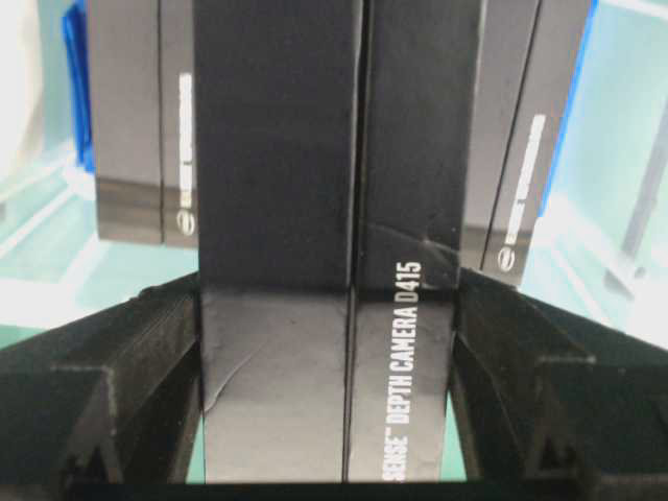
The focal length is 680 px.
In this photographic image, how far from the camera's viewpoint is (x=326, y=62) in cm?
10.8

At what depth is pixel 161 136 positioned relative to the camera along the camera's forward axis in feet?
0.992

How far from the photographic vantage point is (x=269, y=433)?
0.143 m

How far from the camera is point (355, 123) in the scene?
112mm

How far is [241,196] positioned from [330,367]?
4.0 cm

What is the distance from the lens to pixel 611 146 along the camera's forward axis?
35.4 cm

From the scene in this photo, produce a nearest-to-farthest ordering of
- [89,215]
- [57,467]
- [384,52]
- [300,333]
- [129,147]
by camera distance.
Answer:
[57,467] < [384,52] < [300,333] < [129,147] < [89,215]

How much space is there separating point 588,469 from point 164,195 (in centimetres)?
26.3

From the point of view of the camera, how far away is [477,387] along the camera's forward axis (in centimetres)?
12.8

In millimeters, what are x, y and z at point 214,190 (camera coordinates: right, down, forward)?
(-20, -12, 116)

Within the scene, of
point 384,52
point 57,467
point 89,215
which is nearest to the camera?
point 57,467

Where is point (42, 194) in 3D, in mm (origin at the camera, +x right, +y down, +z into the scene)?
(-149, -34, 351)

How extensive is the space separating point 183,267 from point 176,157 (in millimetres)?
64

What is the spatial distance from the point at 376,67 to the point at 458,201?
0.027 meters

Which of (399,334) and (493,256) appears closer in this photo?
(399,334)

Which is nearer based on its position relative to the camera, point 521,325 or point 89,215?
point 521,325

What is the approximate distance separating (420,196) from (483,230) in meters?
0.206

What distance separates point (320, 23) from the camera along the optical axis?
105 mm

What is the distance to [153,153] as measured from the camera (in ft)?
1.000

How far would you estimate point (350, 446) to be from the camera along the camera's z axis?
0.145 metres

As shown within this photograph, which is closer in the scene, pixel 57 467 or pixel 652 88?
pixel 57 467

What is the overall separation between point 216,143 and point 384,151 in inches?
1.10

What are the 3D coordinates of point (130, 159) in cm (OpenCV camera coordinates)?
(-9.0, -4.6, 30.6)
